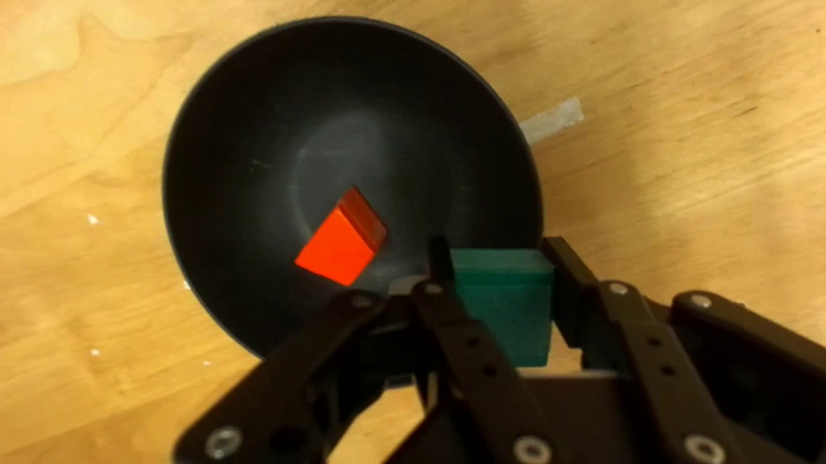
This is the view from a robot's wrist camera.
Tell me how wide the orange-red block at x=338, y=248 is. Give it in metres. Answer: About 0.032 metres.
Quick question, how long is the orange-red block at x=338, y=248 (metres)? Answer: About 0.047 metres.
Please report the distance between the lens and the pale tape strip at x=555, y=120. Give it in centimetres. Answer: About 24.7 centimetres.
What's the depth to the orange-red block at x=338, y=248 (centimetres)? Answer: About 25.2 centimetres.
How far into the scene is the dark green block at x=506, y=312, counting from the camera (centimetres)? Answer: About 15.1 centimetres.
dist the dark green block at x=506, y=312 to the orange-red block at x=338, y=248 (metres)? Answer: About 0.124 metres.
